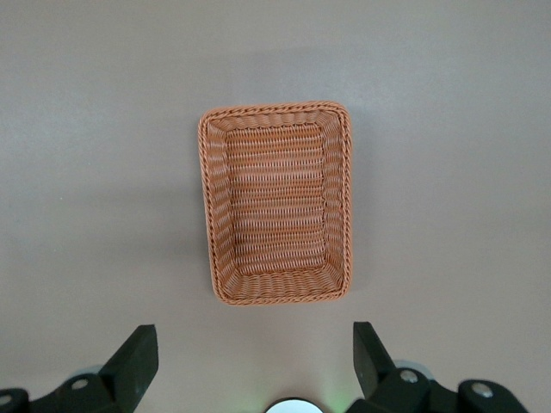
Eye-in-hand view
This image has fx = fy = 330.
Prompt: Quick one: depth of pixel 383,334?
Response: It's about 66.6 centimetres away.

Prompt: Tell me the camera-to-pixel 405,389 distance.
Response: Around 9.7 centimetres.

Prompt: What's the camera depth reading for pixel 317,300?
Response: About 59.4 centimetres from the camera.

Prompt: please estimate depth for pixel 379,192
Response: Roughly 60.8 centimetres from the viewpoint.

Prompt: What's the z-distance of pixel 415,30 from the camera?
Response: Pixel 415,30 sits about 55.1 centimetres away.

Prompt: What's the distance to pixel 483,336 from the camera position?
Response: Its depth is about 66.4 centimetres.

